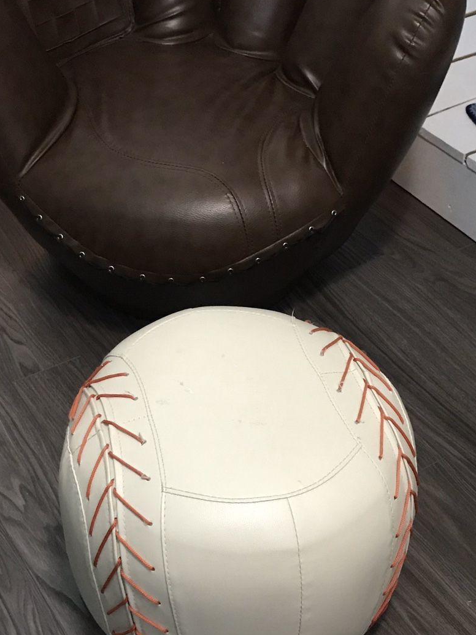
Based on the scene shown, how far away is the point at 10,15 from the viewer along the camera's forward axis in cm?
171

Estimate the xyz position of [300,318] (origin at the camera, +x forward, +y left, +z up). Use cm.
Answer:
(191, -12, 0)

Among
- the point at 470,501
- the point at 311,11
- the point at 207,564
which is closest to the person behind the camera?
the point at 207,564

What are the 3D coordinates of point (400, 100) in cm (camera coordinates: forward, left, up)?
(164, -27, 36)

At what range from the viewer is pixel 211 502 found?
3.72 feet

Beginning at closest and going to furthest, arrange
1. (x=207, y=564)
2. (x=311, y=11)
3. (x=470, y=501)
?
(x=207, y=564) < (x=470, y=501) < (x=311, y=11)

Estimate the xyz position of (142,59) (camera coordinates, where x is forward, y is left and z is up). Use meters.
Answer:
(1.98, 0.19, 0.52)

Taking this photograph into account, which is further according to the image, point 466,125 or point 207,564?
point 466,125

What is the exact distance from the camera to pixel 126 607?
1204 mm

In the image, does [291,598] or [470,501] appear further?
[470,501]

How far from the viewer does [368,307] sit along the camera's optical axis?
76.5 inches

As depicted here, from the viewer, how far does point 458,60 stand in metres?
2.38

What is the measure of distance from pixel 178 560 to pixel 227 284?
2.25 ft

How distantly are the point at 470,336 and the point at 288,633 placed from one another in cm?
88

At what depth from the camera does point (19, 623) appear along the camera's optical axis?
1416 mm

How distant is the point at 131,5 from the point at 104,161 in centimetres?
52

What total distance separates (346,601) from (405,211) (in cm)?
119

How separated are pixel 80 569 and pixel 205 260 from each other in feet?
2.00

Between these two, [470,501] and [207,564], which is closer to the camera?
[207,564]

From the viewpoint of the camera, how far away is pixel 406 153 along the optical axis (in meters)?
1.90

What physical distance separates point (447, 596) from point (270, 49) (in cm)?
117

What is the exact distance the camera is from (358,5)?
185 centimetres

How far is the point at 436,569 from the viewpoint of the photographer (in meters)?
1.49
